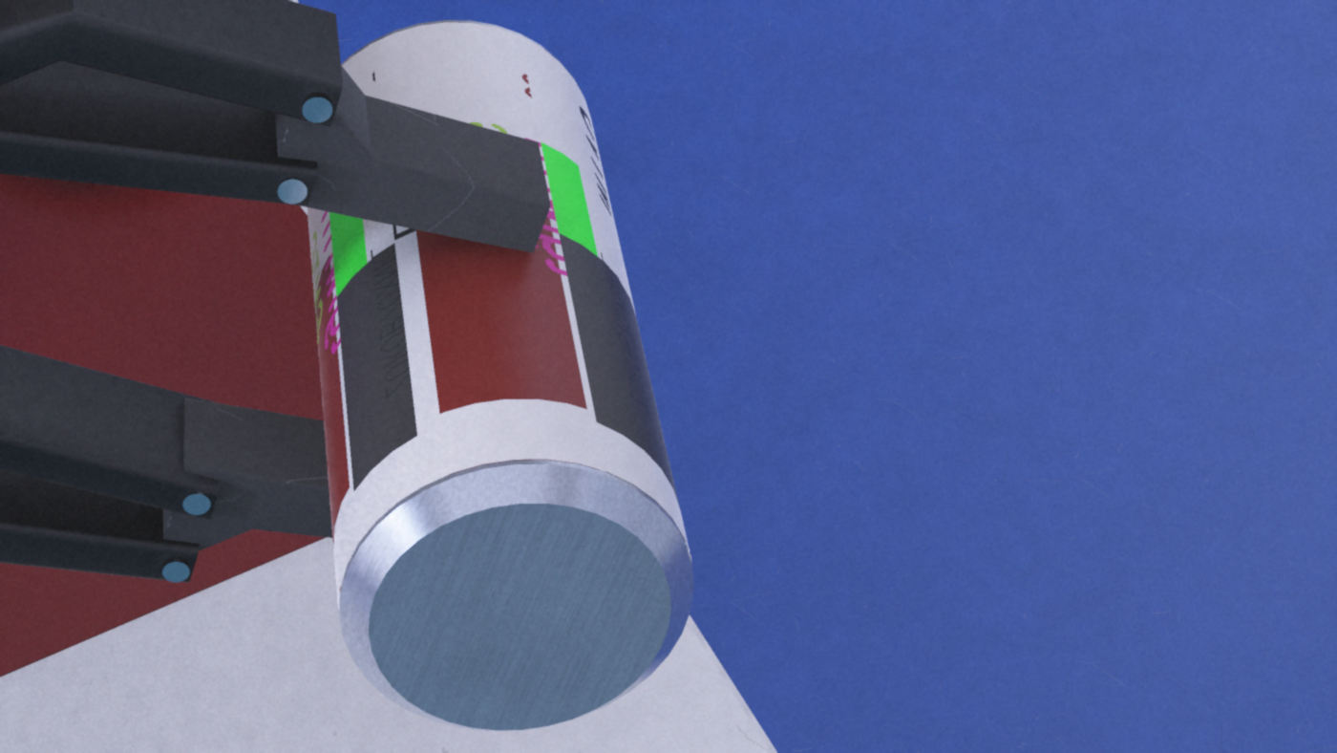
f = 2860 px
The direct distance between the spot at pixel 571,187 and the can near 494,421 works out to 7.2 cm.
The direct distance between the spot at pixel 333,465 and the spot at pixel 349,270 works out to 3.9 cm.
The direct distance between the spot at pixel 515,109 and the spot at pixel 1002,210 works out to 125.7 cm.
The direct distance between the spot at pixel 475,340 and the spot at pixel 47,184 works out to 25.3 cm.
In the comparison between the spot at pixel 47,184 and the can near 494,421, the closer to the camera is the can near 494,421.
